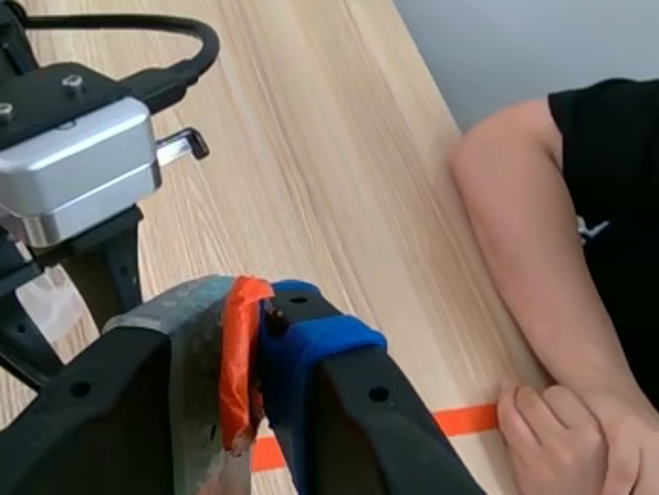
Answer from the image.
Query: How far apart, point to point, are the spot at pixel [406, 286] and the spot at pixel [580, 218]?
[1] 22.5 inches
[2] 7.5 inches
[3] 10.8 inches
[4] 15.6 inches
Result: 2
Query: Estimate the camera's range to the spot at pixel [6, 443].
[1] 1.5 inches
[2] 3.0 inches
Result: 2
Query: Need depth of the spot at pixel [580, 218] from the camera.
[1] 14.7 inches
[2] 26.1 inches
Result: 2
